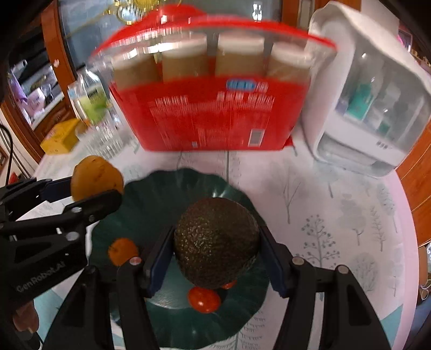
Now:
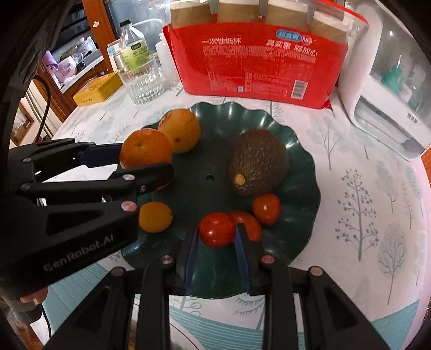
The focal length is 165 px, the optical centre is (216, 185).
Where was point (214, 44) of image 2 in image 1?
[161, 106]
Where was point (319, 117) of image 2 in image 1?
[279, 161]
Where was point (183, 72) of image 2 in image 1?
[136, 131]
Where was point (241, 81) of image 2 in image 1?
[195, 137]
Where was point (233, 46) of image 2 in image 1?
[180, 106]
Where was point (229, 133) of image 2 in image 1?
[185, 202]
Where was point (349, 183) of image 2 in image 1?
[309, 232]
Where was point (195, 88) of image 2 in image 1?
[150, 146]
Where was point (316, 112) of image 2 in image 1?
[276, 154]
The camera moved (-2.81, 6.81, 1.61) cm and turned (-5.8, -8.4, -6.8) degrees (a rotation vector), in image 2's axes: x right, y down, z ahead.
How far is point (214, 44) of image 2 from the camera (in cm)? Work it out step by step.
In image 1: (161, 106)
Lens distortion: too large to triangulate
Depth ≈ 16.9 cm
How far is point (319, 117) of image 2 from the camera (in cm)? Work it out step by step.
In image 1: (279, 161)
Lens distortion: too large to triangulate
Depth ≈ 23.3 cm
